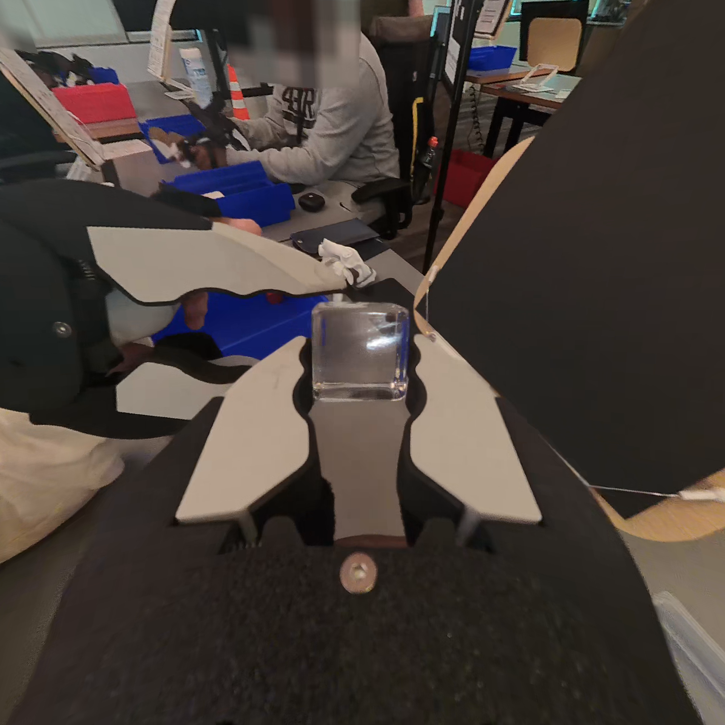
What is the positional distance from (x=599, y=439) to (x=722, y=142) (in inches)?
9.13

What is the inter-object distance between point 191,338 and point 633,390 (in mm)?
313

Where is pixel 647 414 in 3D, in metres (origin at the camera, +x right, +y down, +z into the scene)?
(0.216, 0.039, 0.230)

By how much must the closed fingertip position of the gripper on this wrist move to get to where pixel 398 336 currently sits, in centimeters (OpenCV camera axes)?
(1.4, 0.0, -2.7)

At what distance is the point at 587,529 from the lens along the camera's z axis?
0.059m

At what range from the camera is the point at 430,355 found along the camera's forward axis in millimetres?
112

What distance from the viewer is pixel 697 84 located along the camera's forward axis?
23.1cm

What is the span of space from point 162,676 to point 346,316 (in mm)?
98

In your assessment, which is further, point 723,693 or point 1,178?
point 1,178

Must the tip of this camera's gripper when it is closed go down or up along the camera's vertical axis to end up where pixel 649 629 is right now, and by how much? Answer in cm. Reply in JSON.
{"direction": "down", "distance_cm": 5.1}

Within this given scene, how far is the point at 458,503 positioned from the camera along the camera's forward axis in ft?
0.209

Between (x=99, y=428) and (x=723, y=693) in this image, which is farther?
(x=723, y=693)

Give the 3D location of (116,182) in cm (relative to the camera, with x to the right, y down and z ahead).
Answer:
(-87.0, -63.9, 107.7)

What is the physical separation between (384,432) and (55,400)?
1.184 feet

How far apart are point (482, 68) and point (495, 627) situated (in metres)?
3.268

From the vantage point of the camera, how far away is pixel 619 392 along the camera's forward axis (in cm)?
24.3

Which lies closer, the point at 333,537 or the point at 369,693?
the point at 369,693

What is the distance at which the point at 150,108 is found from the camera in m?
1.574

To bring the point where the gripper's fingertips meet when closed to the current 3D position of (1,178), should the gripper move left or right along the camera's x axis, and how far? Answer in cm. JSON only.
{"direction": "left", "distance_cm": 126.5}

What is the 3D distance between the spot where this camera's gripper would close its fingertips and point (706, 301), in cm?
25.3

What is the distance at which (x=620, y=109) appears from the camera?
0.848 feet

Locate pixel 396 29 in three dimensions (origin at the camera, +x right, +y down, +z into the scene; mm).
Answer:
(115, -1128, 1031)

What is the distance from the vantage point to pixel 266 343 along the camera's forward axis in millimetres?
447

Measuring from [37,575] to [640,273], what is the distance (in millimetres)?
649

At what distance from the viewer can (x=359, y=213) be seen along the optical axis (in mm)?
1176

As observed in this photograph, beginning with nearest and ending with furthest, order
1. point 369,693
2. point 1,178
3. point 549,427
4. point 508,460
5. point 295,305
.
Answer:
point 369,693, point 508,460, point 549,427, point 295,305, point 1,178

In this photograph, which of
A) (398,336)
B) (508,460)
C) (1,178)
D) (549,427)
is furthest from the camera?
(1,178)
